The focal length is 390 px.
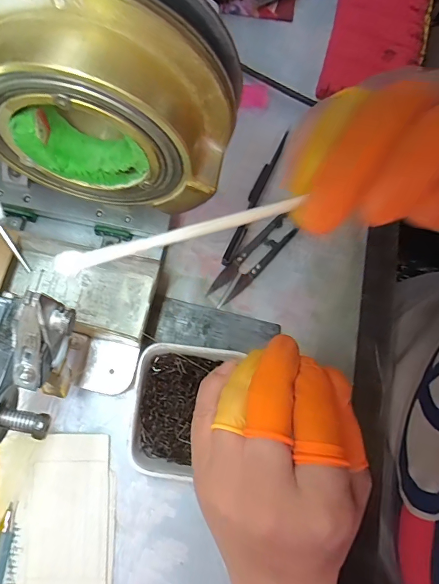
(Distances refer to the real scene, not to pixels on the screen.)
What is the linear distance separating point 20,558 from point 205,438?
16.6 centimetres

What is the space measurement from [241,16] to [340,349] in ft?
1.028

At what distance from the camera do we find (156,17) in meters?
0.114

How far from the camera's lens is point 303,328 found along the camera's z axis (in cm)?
30.7

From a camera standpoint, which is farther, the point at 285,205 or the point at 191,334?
the point at 191,334

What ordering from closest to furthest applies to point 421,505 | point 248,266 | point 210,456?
point 210,456 → point 421,505 → point 248,266

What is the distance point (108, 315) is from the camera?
0.264 metres

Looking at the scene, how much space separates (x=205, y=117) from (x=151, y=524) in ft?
0.819

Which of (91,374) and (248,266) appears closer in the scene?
(91,374)

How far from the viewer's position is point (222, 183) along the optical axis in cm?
32.2

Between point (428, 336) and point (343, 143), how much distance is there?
22.9cm

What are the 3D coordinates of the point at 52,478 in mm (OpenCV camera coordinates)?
(-112, 123, 253)

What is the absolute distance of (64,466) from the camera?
10.04 inches

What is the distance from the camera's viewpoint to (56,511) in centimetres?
25.0

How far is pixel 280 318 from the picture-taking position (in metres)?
0.309

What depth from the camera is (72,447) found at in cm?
25.8

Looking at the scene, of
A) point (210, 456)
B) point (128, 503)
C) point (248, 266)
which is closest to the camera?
point (210, 456)

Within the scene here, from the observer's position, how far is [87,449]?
260 mm

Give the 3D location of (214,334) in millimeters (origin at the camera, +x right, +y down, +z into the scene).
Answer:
(-7, 30, 294)

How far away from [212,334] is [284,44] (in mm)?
272

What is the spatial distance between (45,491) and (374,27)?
44.0cm

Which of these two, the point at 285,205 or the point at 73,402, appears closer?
the point at 285,205

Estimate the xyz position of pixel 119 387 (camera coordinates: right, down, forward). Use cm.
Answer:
(-6.9, 6.3, 25.9)
